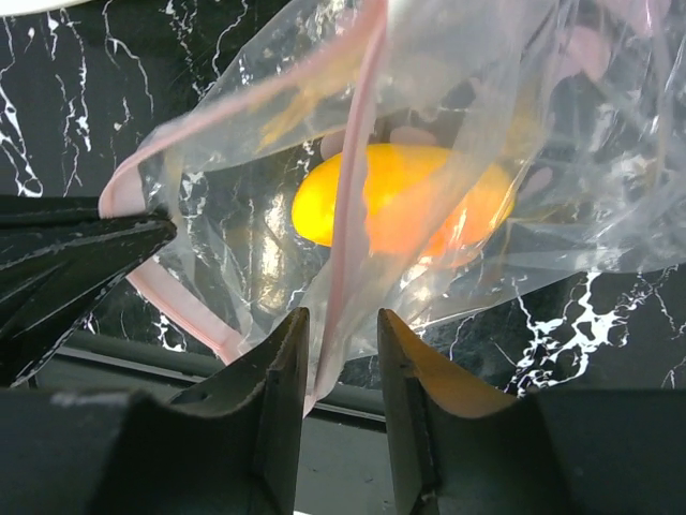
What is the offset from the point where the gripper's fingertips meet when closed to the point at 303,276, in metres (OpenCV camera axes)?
(-0.033, -0.008, 0.190)

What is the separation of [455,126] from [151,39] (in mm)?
226

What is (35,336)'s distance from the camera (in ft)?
0.481

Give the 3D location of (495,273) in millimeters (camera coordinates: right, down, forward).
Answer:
(109, 8, 308)

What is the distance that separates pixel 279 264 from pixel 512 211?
0.180m

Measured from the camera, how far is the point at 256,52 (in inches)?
11.34

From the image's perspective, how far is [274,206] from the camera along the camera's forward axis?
0.324m

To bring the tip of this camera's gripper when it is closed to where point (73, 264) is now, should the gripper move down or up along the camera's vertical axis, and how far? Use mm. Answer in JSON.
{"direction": "up", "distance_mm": 19}

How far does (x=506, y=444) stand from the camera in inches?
1.63

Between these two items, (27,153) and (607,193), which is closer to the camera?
(607,193)

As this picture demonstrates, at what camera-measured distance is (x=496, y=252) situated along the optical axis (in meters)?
0.300

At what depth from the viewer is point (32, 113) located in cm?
33.6

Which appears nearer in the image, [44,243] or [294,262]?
[44,243]

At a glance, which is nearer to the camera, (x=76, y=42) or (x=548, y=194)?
(x=548, y=194)

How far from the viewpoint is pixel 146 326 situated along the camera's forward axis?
387 millimetres

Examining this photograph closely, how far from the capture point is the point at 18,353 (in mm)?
145

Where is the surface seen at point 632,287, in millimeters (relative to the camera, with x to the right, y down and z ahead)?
(202, 18, 293)

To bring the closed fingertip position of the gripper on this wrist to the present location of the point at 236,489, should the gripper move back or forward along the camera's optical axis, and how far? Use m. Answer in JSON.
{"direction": "back", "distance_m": 0.086}

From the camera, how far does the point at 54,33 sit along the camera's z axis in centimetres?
31.2

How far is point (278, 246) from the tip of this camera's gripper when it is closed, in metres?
0.196

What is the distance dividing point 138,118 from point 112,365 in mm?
242

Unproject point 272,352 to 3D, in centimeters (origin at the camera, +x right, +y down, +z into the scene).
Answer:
(-1.8, 2.2, 10.2)

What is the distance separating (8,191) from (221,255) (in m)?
0.205

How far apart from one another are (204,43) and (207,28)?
10 millimetres

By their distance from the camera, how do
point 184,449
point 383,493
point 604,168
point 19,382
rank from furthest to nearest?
point 383,493 > point 604,168 > point 19,382 > point 184,449

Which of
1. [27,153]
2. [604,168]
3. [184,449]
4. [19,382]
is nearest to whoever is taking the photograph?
[184,449]

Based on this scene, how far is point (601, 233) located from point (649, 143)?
62 mm
